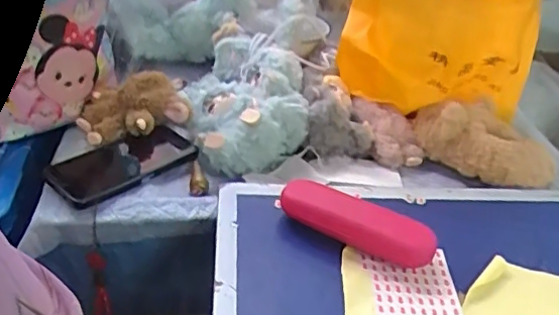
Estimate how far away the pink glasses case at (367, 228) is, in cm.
54.6
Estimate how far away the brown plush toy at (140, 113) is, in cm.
69.4
